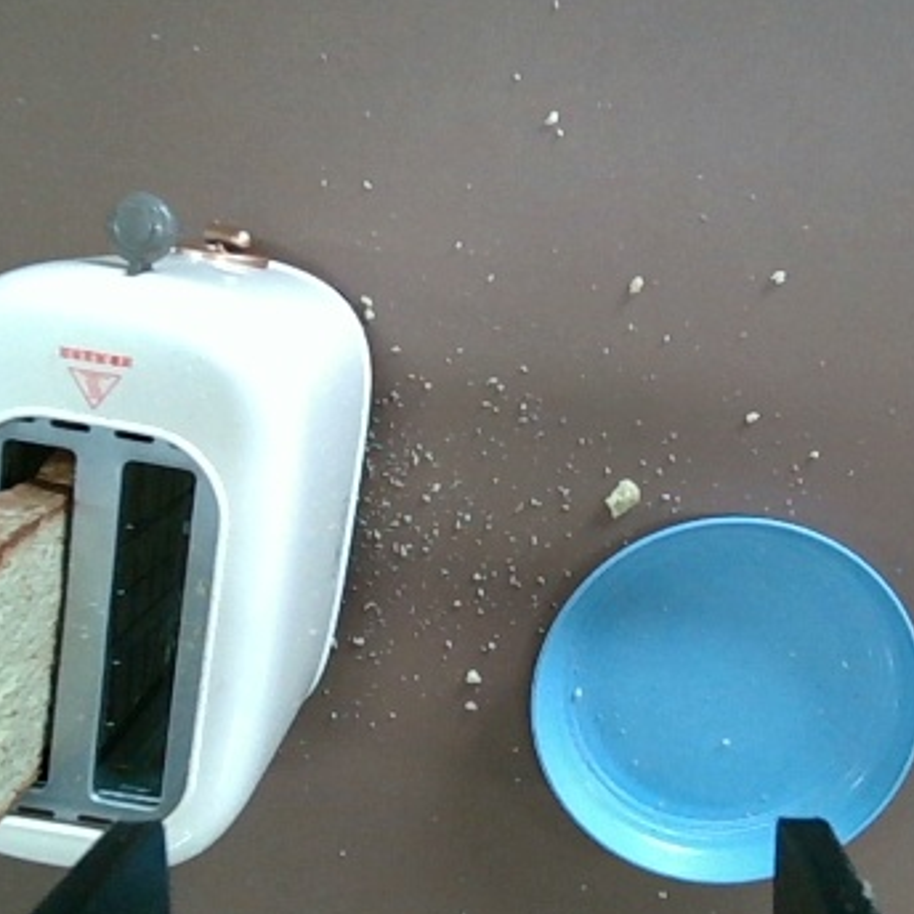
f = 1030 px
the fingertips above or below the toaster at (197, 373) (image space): below
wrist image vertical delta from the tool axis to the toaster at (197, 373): up 73mm
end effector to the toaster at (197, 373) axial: 180mm
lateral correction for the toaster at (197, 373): left
